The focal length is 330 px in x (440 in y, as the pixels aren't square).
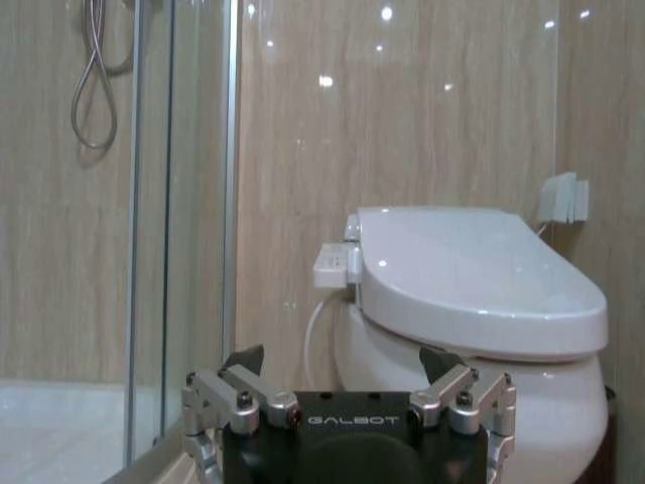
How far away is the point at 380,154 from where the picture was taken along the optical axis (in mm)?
1063

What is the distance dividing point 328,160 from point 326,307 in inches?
13.83

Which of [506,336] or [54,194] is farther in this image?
[54,194]

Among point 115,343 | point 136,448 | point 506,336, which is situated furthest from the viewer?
point 115,343

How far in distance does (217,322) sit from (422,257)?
28.54 inches

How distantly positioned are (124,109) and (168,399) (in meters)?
0.749

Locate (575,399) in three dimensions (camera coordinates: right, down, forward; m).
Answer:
(0.296, 0.137, 0.390)

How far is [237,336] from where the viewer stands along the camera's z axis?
41.43 inches

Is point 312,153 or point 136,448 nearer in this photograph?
point 136,448

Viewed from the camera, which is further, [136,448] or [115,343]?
[115,343]

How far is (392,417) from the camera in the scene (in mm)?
128

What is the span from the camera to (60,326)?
1.038 meters

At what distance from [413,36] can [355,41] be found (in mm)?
189

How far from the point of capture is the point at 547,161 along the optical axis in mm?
1045

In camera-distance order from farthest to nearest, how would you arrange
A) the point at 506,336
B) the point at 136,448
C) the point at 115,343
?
the point at 115,343, the point at 136,448, the point at 506,336

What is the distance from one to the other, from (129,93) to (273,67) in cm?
47.2

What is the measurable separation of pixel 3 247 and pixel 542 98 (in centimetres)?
175.8

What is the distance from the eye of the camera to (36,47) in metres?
1.084

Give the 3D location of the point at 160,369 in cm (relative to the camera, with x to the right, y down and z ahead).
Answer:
(-35.4, 19.7, 69.7)

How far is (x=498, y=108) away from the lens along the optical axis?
1.052 meters

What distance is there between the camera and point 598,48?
888 mm

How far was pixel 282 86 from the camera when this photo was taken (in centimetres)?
107.5

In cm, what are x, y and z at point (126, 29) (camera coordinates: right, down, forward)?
(-66.2, -53.5, 108.1)
